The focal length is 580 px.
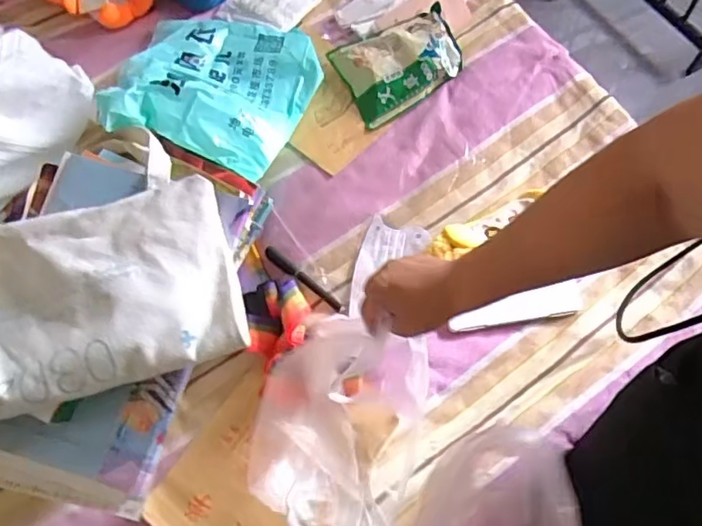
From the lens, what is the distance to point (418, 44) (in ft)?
2.891

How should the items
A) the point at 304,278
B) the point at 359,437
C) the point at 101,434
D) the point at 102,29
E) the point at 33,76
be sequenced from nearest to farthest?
the point at 101,434, the point at 359,437, the point at 304,278, the point at 33,76, the point at 102,29

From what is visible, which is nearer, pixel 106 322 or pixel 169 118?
pixel 106 322

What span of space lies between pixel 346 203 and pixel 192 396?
0.315m

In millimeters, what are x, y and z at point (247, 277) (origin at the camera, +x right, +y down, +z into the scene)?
(-138, 15, 815)

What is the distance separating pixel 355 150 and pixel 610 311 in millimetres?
423

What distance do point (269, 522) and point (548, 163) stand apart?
23.70 inches

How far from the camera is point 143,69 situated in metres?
0.844

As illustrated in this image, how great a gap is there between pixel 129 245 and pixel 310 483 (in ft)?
0.943

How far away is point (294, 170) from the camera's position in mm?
850

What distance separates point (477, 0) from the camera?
0.958 meters

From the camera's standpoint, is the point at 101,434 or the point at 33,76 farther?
the point at 33,76

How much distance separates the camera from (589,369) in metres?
0.719

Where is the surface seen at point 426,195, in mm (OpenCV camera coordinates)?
(111, -99, 819)

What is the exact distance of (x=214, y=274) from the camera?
0.577 m

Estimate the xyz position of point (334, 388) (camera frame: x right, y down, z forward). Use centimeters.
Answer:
(-1.3, 11.8, 58.4)

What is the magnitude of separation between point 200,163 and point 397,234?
0.280 metres

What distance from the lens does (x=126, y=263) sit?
1.846ft

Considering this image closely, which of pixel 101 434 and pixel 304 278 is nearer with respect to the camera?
pixel 101 434

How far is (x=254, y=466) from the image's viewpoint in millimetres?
649

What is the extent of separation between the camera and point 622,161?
36.1 cm

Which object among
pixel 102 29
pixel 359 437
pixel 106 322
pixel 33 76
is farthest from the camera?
pixel 102 29

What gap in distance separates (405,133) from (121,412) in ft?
1.718
